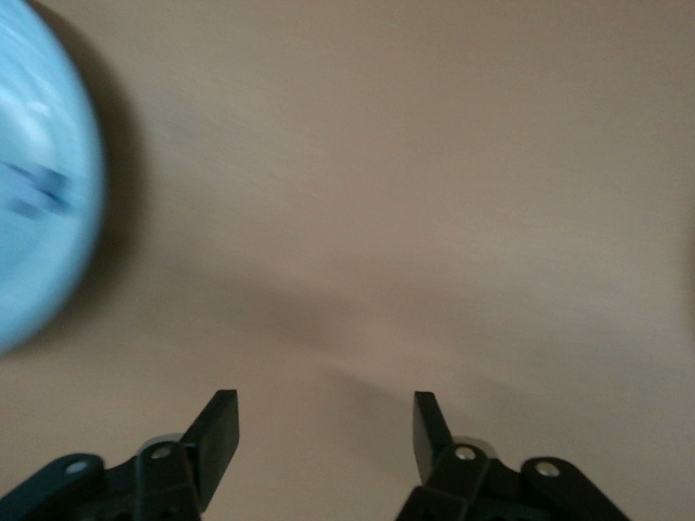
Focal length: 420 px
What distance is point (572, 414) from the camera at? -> about 0.229 m
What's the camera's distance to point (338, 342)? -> about 0.227 m
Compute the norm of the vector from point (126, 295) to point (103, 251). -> about 0.026 m
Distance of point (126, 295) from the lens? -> about 0.226 m
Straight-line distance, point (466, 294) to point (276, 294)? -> about 0.101 m
